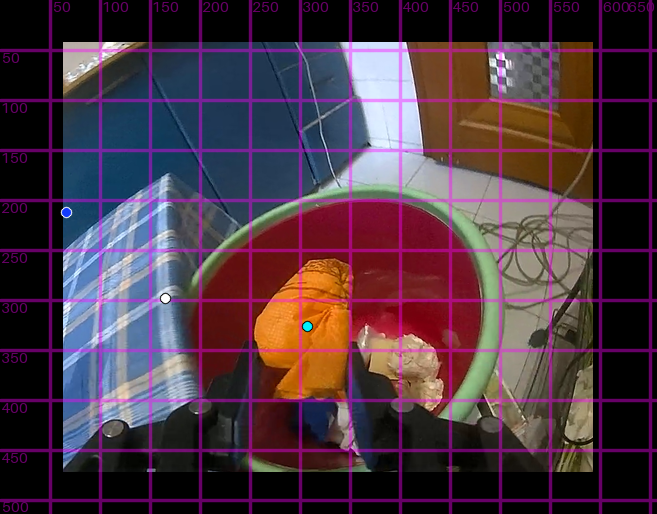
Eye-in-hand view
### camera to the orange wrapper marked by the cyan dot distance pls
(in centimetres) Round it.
11

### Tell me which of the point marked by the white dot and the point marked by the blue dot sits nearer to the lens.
point marked by the white dot

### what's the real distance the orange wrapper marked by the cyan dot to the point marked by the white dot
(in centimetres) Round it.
14

